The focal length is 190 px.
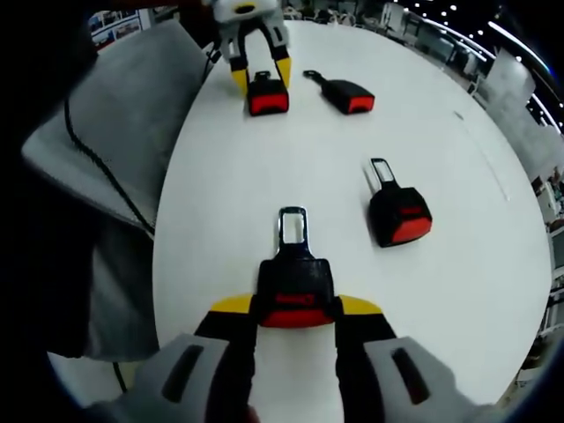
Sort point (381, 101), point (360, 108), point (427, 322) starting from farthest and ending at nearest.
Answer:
point (381, 101) > point (360, 108) > point (427, 322)

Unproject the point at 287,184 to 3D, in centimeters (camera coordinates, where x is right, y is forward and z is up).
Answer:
(0.1, 16.8, 2.7)

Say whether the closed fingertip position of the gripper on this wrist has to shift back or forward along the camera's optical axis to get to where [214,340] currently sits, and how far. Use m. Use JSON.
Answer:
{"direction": "back", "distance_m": 0.068}

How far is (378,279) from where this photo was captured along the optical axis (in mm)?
134

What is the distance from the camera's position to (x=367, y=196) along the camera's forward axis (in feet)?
0.543

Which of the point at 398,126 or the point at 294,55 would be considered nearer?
the point at 398,126

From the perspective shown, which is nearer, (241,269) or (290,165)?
(241,269)

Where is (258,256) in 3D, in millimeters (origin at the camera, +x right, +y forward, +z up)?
(-22, 141, -32)

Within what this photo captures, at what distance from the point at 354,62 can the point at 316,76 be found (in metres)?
0.214

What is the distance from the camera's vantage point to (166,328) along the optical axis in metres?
0.110

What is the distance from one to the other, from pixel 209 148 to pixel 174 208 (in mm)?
78

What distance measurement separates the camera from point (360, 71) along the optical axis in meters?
0.307

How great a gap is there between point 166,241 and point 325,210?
14.6 centimetres

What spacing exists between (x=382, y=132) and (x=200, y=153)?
228 millimetres

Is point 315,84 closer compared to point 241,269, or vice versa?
point 241,269

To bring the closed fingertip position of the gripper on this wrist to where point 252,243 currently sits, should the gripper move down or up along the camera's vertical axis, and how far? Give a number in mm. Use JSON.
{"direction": "up", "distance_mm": 39}

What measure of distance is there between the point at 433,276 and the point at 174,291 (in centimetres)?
23.5

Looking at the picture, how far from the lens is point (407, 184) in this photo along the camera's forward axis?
0.175 m

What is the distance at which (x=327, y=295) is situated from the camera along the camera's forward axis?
0.359 feet

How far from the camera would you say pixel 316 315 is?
0.104 m

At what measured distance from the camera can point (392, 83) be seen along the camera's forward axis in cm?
30.0

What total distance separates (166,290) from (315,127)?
230 mm

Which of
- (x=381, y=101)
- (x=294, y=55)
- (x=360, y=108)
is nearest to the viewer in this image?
(x=360, y=108)

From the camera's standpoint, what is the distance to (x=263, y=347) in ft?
0.364

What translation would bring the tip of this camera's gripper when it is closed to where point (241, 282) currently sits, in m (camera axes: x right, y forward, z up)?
(-0.039, 0.006, 0.011)

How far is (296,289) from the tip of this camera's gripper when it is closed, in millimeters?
21

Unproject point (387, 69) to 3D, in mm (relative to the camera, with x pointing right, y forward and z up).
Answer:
(285, 350, 414)
